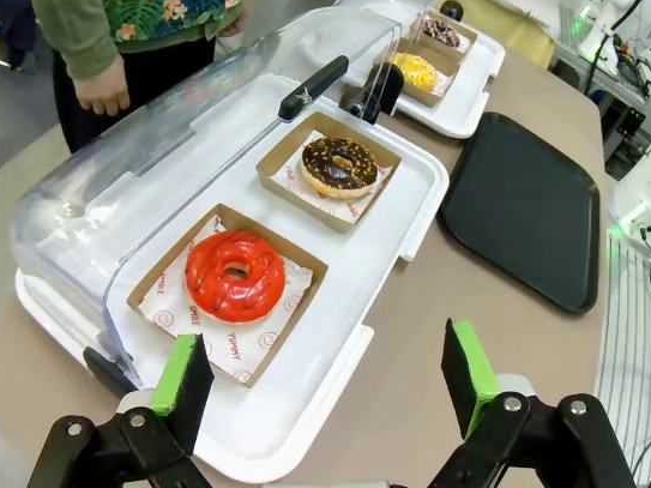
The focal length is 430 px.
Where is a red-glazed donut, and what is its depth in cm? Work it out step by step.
Position in the image: (235, 301)
Edges: (186, 277), (284, 277)
Apparent size = 284 - 186 = 98 px
True size ≈ 9.0 cm
Depth = focal length · true size / apparent size = 430 · 9.0 / 98 = 39.5 cm
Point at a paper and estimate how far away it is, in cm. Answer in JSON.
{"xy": [237, 349], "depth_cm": 37.6}
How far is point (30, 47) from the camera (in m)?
1.673
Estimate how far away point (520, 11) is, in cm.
134.3
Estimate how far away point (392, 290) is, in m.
0.457
